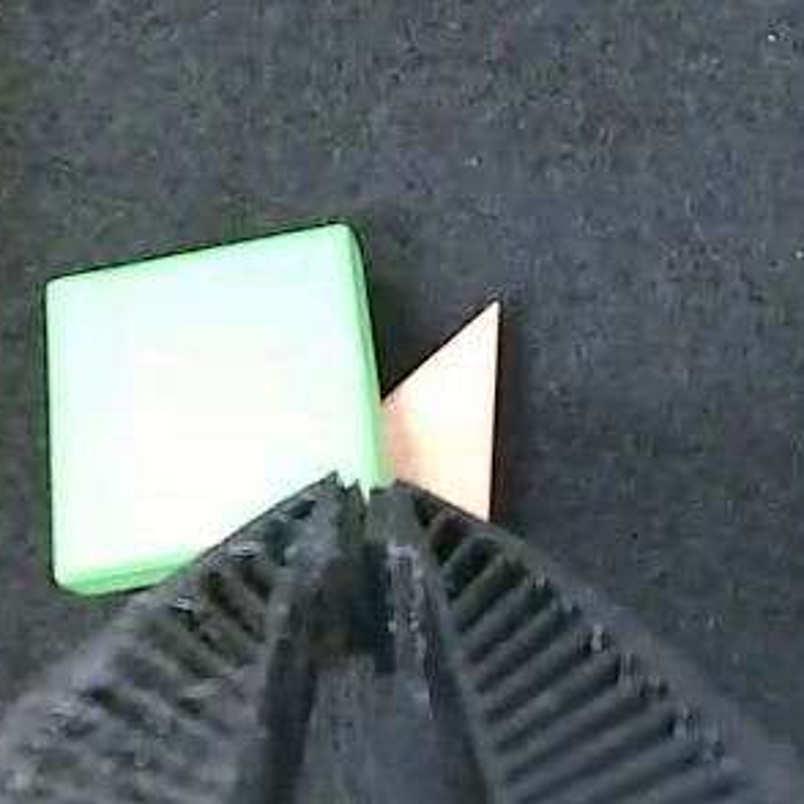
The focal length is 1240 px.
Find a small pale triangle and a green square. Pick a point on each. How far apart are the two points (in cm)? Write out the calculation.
Small pale triangle: at (452, 430), depth ≈ 13.9 cm
Green square: at (206, 397), depth ≈ 13.2 cm
Gap across the image ≈ 2.6 cm
Depth gap = 13.9 - 13.2 = 0.7 cm
Total distance = √(gap across the image² + depth gap²) = √(2.6² + 0.7²) = 2.7 cm
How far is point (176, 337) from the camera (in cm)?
13.4
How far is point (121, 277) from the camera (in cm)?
13.7
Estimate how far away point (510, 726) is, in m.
0.09
